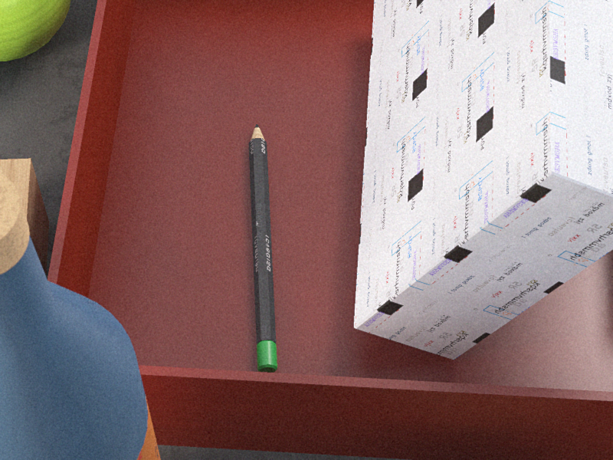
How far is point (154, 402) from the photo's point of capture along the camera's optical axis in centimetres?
72.2

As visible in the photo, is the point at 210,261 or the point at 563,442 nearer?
the point at 563,442

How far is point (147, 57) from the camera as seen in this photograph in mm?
882

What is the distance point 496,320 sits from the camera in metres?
0.74

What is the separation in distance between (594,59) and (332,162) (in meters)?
0.20

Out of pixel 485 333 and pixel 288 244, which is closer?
pixel 485 333

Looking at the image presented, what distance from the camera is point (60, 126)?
0.86 meters

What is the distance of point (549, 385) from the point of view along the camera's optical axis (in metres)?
0.77

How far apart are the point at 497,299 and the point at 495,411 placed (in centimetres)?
5.3

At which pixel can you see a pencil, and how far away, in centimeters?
(262, 254), 80.4 centimeters

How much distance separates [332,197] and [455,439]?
0.16 metres

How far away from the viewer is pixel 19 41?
2.777 ft

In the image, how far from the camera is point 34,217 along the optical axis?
30.85 inches

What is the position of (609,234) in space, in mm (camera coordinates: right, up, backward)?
(128, -2, -673)

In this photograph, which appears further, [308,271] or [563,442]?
[308,271]

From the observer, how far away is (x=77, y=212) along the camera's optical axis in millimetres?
763

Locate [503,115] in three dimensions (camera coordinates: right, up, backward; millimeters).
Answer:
(85, 49, -689)

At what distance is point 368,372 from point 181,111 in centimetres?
18.6
